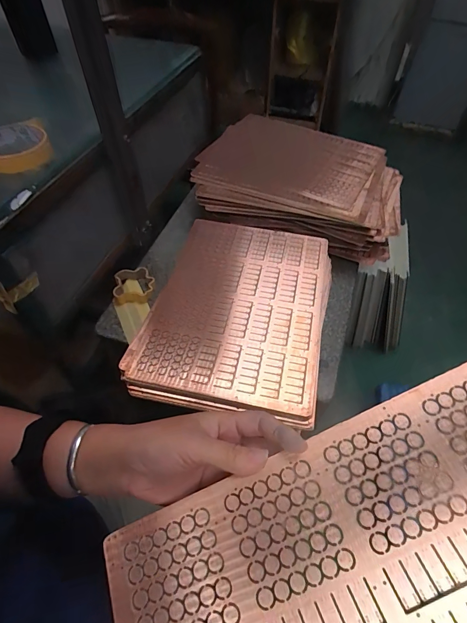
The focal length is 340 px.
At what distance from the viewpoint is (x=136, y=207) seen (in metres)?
0.624

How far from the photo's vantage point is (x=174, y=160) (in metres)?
0.823

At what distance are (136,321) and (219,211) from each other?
0.259 meters

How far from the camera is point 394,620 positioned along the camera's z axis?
0.617 feet

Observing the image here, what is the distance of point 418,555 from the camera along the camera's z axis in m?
0.201

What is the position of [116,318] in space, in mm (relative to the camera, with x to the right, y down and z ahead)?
(-205, 14, 604)

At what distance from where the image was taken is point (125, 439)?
0.868ft

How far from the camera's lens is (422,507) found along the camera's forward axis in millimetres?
213

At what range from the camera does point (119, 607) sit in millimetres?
221

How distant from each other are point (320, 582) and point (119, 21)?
148.0 cm

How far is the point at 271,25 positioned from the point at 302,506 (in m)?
1.966

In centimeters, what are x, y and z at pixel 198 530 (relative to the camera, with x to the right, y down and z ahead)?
(-2.5, 15.5, 23.5)

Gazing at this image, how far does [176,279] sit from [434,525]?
47.7 centimetres

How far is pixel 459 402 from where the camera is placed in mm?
242

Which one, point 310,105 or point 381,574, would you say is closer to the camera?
point 381,574

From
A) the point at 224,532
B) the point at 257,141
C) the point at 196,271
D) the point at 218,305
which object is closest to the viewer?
the point at 224,532

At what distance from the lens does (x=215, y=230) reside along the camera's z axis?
624 mm

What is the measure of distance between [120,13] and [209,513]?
54.75 inches

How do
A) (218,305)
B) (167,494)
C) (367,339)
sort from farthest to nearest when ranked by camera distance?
(367,339), (218,305), (167,494)

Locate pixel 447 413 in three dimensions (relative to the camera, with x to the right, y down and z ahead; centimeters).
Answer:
(15.4, 7.3, 24.0)

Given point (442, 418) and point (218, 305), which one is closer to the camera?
point (442, 418)

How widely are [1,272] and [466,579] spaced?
499mm

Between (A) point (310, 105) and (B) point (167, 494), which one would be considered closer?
(B) point (167, 494)
